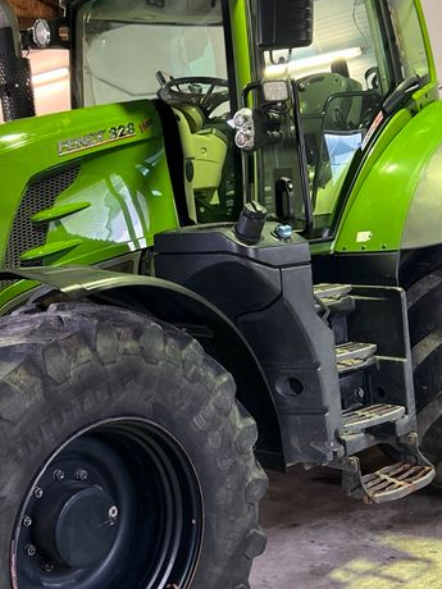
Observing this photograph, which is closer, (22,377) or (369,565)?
(22,377)

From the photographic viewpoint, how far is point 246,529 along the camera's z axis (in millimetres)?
2709

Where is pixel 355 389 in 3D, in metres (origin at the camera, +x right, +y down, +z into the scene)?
(0.48, 0.34, 3.52)

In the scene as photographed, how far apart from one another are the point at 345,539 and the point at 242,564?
1197 millimetres

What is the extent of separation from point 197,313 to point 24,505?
0.84 meters

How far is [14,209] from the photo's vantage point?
116 inches

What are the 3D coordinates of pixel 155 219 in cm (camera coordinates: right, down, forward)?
(-22, -25, 327)

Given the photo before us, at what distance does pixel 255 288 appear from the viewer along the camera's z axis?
3.03 m

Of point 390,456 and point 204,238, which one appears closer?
point 204,238

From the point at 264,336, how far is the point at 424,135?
1210 millimetres

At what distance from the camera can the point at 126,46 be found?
3.72m

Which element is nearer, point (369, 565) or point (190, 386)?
point (190, 386)

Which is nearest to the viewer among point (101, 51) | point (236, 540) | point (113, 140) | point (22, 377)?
point (22, 377)

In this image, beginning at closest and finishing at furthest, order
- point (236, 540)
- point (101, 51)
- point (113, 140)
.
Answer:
1. point (236, 540)
2. point (113, 140)
3. point (101, 51)

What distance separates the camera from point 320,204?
3.68m

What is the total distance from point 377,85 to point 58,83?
294 inches

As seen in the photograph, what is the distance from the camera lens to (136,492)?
2757mm

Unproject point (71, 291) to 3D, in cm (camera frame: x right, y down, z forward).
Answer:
(-39, -1, 247)

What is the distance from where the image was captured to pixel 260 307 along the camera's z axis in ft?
10.0

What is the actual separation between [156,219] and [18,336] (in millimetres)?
1042

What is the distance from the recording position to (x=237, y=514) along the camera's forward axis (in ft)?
8.85

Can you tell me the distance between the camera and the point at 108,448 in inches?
105

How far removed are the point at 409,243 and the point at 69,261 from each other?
124 centimetres
